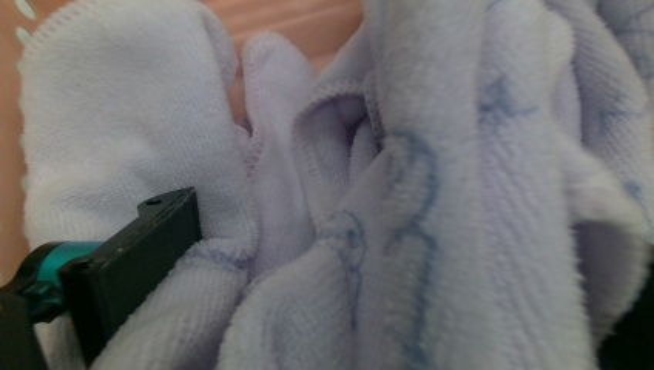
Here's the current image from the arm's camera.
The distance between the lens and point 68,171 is 4 inches.
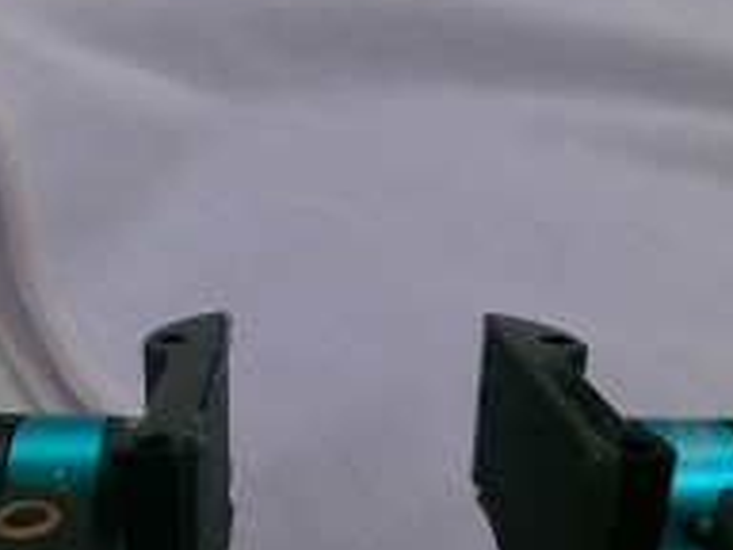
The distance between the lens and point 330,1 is 9 inches.
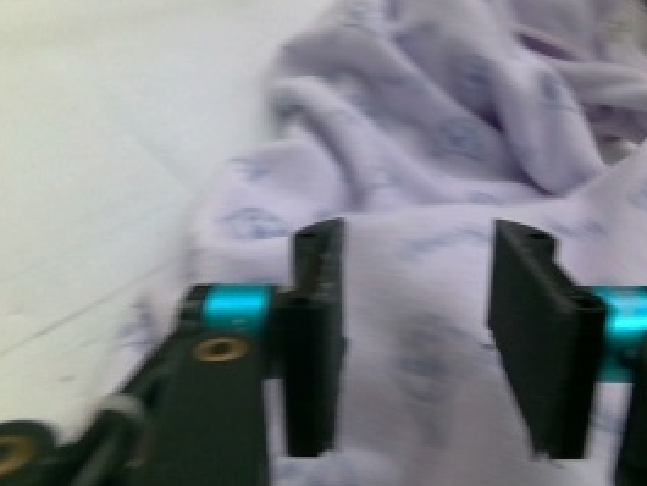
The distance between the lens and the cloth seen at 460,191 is 9 inches.
